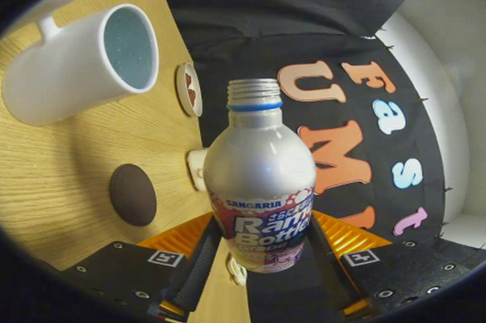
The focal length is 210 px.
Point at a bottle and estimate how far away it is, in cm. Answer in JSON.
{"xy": [260, 162], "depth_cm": 9.5}
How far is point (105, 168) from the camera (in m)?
0.168
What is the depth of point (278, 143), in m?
0.100
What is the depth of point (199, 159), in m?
0.447
